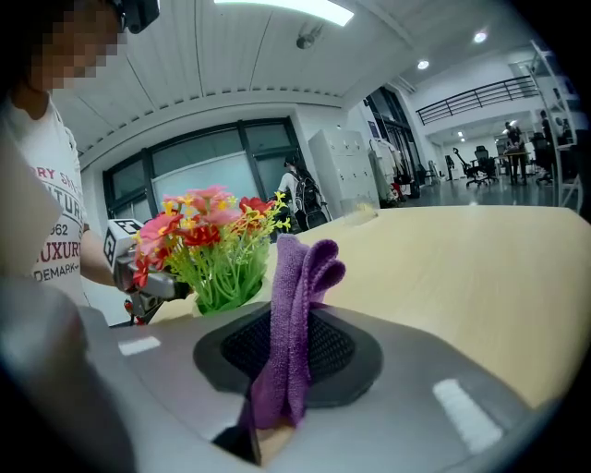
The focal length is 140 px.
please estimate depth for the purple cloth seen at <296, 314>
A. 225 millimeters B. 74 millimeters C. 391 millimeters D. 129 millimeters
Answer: B
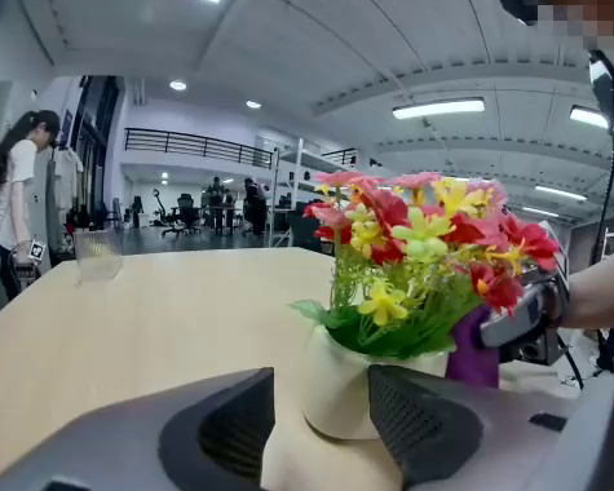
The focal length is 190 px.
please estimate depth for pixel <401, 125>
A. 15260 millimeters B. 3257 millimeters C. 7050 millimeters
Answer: B
